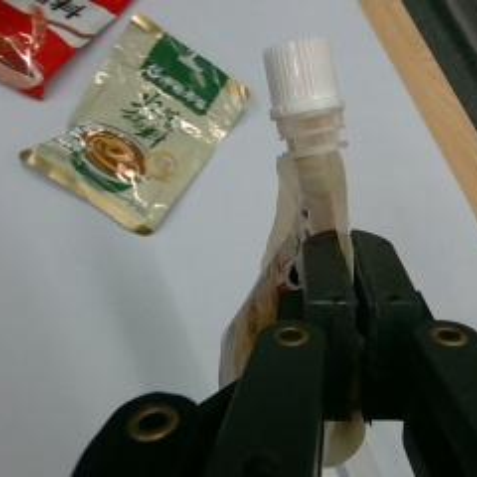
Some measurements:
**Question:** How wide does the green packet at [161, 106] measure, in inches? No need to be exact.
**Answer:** Around 7 inches, I'd say.

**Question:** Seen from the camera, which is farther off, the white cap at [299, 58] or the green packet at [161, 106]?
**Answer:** It would be the green packet.

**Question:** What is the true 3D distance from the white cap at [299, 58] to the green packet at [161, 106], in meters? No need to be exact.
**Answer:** roughly 0.35 meters

